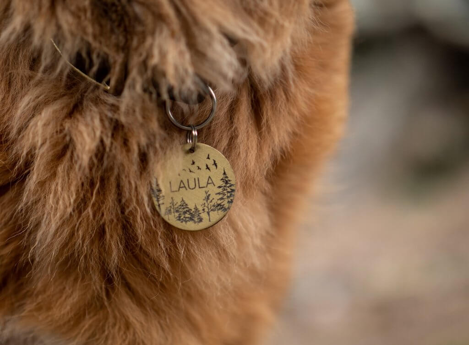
Estimate how far from the lens the round brass dog tag at (x=194, y=188) is. In centimeters, please. Leave out the unit.
Answer:
25.2
From this vantage point, how far off is the spot at pixel (x=57, y=243)? In centimeters, please. Leave out the unit.
Answer:
25.1
Please report the distance between the lens and the spot at pixel (x=166, y=172). In centimeters, please. Leave out the unit.
Answer:
25.0
How far from the camera would you say the spot at pixel (x=6, y=94) is? In centimeters, please. Leave out the unit.
Answer:
24.9
